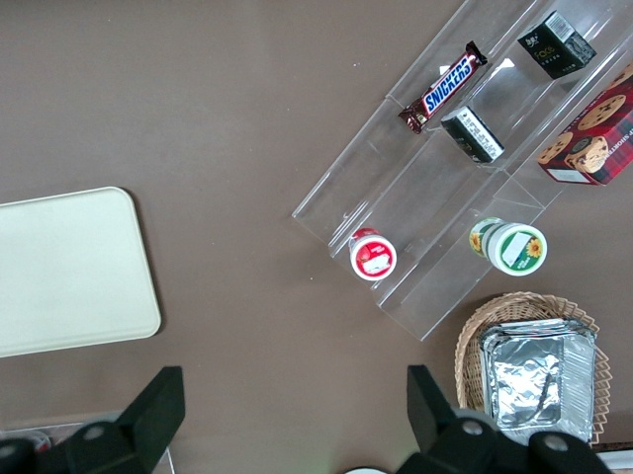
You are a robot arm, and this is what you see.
<question>camera to the point at <420, 328> distance pls
Options: 29.8 cm | 43.3 cm | 63.1 cm</question>
<answer>63.1 cm</answer>
<question>What depth would a depth sensor at the camera report for the point at <136, 195>?
Options: 38.5 cm | 61.8 cm | 99.3 cm</question>
<answer>61.8 cm</answer>
<question>Estimate the distance from the camera to the point at <258, 203>.
Options: 41.9 cm | 61.8 cm</question>
<answer>61.8 cm</answer>
<question>From the camera, how far is the point at <261, 320>?
Options: 65.3 cm | 45.6 cm</question>
<answer>65.3 cm</answer>
<question>How far is the point at <170, 285> from where the picture was taken?
Options: 64.6 cm | 142.4 cm | 95.9 cm</question>
<answer>64.6 cm</answer>
<question>I want to know how far the point at <170, 285> is from the point at <258, 203>.
Options: 30.7 cm | 20.2 cm</question>
<answer>20.2 cm</answer>
<question>Depth estimate for the point at <234, 271>, please.
Options: 31.8 cm | 15.8 cm | 7.9 cm | 63.9 cm</question>
<answer>63.9 cm</answer>
<question>What's the spatial distance between the point at <420, 328> and the point at <365, 322>?
Options: 18.3 cm | 37.6 cm | 4.3 cm | 8.9 cm</question>
<answer>8.9 cm</answer>
